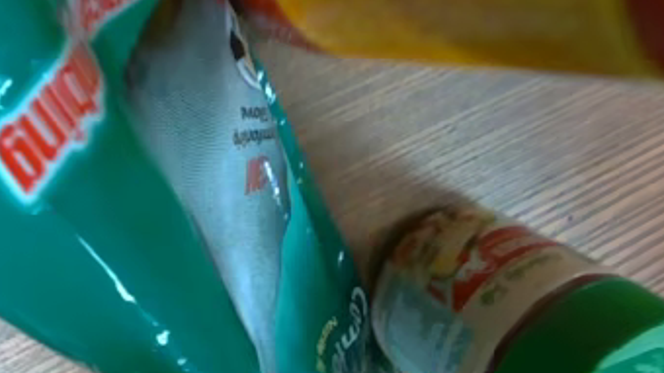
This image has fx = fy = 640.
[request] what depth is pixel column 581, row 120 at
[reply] 251 millimetres
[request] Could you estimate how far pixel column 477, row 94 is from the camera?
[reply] 223 millimetres
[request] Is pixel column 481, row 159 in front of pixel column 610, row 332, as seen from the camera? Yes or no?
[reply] No
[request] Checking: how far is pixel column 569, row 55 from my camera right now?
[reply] 83 millimetres
